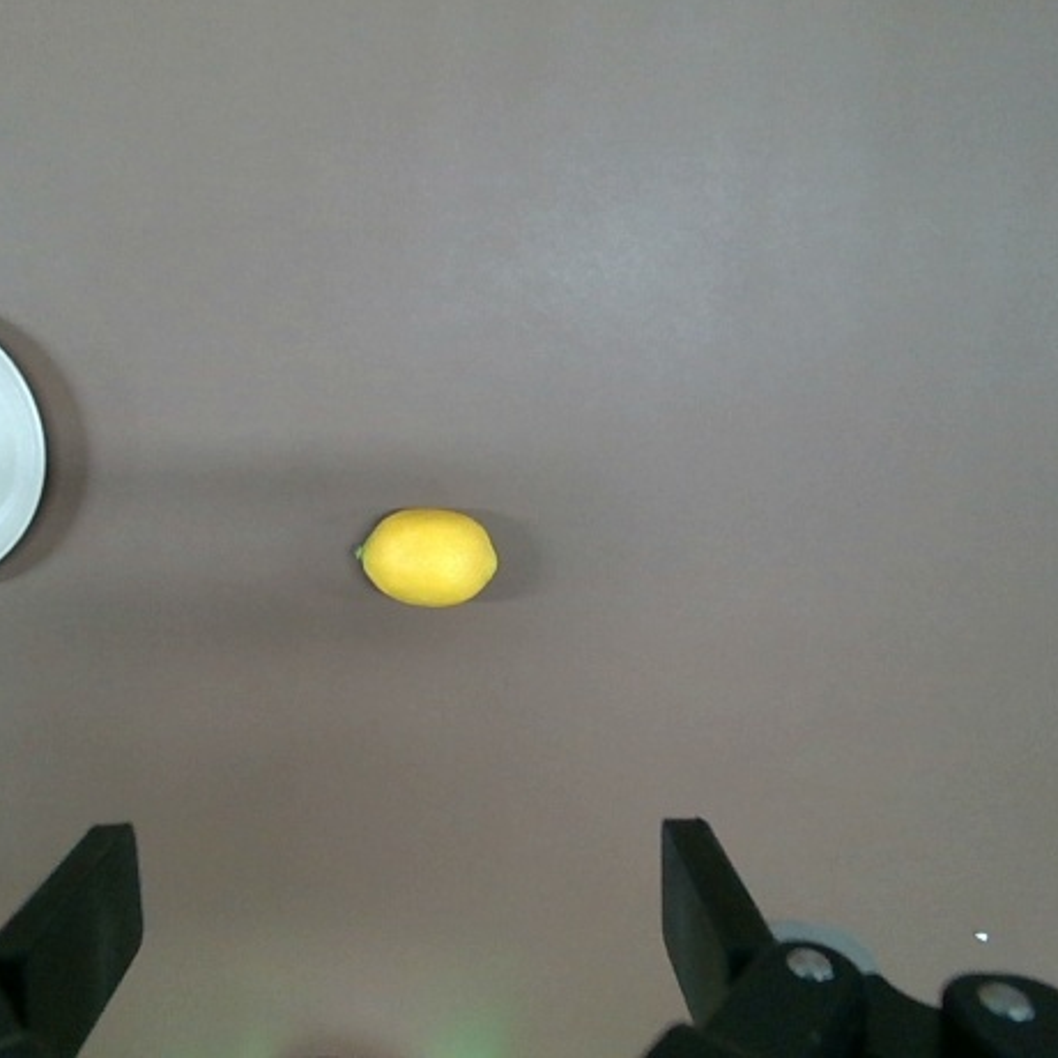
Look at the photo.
How wide does the lemon at pixel (433, 557) measure? (Unit: centimeters) Just the number. -> 6.1
Let me know the length of the lemon at pixel (433, 557). (Unit: centimeters) Just the number. -> 8.8
How far away does the lemon at pixel (433, 557) sit from the point where this was shot? (Unit: centimeters) Just the number. -> 55.7
